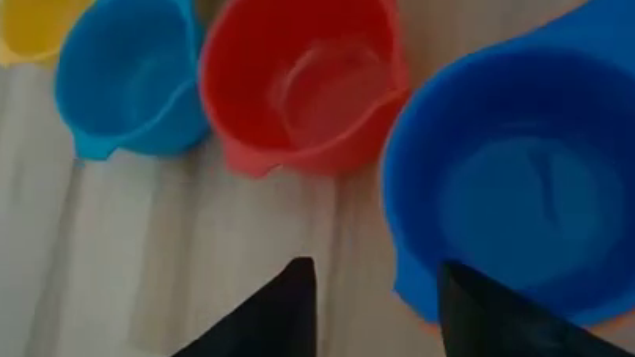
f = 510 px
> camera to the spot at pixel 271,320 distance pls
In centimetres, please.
7.5 cm.
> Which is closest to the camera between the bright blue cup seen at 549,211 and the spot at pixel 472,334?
The spot at pixel 472,334.
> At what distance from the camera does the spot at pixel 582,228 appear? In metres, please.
0.163 m.
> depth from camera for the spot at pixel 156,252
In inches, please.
9.5 in.
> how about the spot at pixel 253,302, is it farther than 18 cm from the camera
No.
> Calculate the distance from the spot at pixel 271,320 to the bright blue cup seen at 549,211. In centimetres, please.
12.8 cm.
